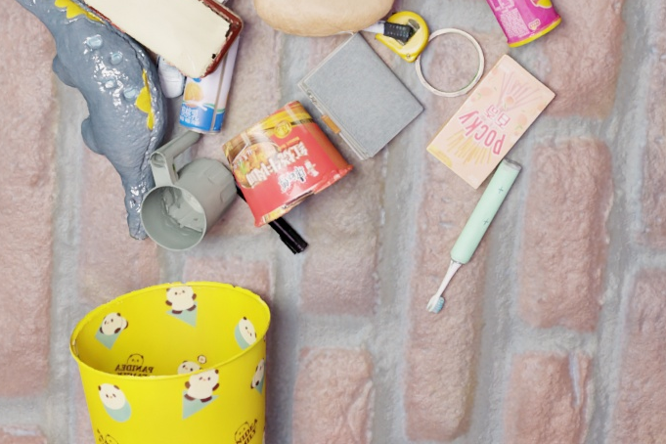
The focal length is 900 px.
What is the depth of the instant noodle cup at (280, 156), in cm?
108.2
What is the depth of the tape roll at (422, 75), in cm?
112.4
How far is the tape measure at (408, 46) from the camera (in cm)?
110.3
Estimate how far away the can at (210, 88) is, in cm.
109.7
